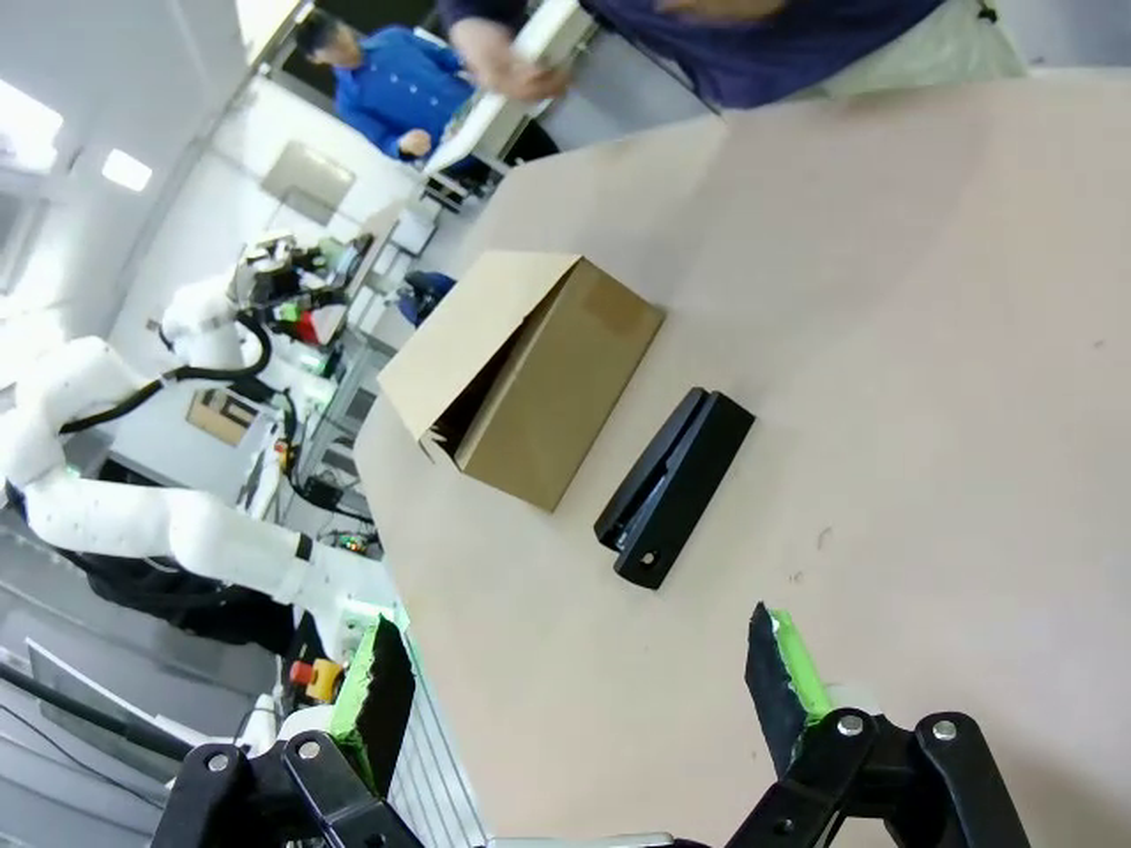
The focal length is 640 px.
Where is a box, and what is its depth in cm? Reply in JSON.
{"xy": [513, 375], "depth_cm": 46.6}
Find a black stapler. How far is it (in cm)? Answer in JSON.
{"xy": [649, 520], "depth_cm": 36.2}
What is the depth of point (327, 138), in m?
5.24
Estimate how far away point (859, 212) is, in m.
0.36
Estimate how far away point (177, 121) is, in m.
3.83
